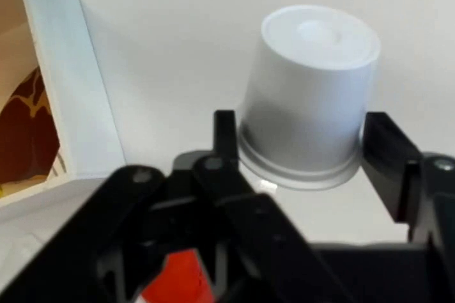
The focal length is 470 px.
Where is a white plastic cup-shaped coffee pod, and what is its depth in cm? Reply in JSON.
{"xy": [312, 99], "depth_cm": 13.8}
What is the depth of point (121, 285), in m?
0.100
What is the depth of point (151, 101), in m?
0.302
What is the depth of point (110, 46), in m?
0.316
